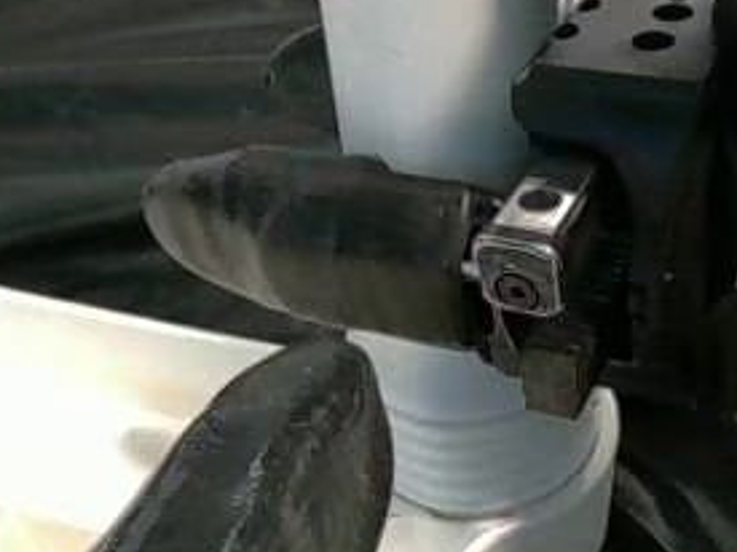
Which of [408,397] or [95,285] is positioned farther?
[95,285]

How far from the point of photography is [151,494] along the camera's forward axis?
0.075 m

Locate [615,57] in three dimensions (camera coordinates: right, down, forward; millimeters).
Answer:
(32, -28, 136)

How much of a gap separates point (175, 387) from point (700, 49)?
13.1 cm

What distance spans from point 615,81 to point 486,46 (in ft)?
0.065

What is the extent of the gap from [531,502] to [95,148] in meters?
0.192

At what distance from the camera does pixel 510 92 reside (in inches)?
5.69

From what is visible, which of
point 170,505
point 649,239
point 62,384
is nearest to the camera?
point 170,505

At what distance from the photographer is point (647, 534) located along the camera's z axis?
21.7 cm

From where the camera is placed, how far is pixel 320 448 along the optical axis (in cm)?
8.1

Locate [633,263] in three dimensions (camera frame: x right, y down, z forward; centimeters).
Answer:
(3.5, -0.2, 13.9)

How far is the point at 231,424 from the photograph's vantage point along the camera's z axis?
0.081 meters

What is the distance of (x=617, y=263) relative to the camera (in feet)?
0.461

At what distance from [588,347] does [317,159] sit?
0.158 feet

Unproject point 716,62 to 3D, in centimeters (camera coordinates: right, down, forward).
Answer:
(4.4, -2.7, 13.3)

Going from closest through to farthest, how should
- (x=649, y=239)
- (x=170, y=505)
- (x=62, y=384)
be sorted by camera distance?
(x=170, y=505), (x=649, y=239), (x=62, y=384)

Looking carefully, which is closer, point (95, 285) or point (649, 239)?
point (649, 239)

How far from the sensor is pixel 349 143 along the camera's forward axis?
15.9 cm

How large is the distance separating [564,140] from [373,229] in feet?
0.091

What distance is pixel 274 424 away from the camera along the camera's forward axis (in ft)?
0.266

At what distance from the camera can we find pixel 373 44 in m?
0.147

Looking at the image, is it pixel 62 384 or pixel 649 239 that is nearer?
pixel 649 239

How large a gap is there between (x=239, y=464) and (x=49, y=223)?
0.803ft
